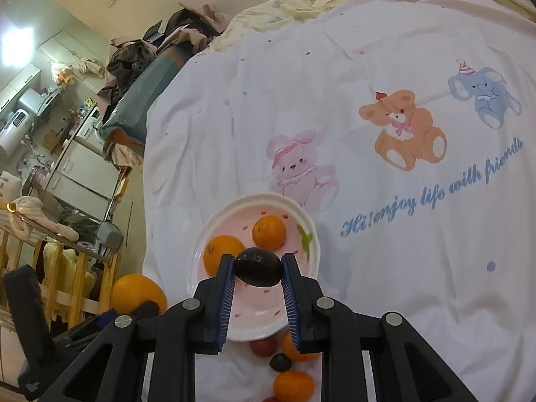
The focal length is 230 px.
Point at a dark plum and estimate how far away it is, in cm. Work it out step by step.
Position in the image: (257, 267)
Edge pixels: (253, 286), (264, 249)
Span in pixels = √((264 - 253)² + (286 - 249)²) = 39 px
Physical span ≈ 2.1 cm
Depth = focal length × physical span / span in pixels = 230 × 2.1 / 39 = 12.4 cm
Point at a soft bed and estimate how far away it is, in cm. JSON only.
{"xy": [397, 49], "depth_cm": 28.2}
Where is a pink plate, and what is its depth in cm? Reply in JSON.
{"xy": [312, 249], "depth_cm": 24.5}
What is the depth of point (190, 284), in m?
0.303
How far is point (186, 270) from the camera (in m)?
0.341
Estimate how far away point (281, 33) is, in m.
0.541
